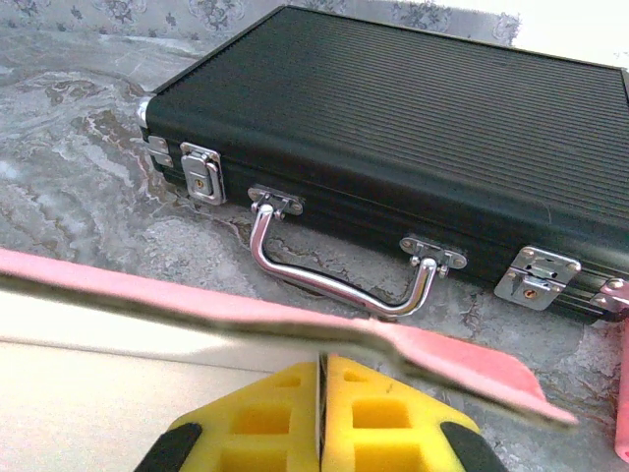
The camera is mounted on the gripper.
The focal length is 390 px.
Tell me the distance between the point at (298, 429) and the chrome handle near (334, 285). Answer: It's about 5.8 inches.
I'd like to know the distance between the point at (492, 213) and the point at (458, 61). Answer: Somewhere around 6.1 inches.
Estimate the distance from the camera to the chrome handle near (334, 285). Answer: Close to 8.3 inches.
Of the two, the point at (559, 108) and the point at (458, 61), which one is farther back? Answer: Probably the point at (458, 61).
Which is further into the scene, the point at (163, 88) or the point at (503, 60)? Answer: The point at (503, 60) is further away.
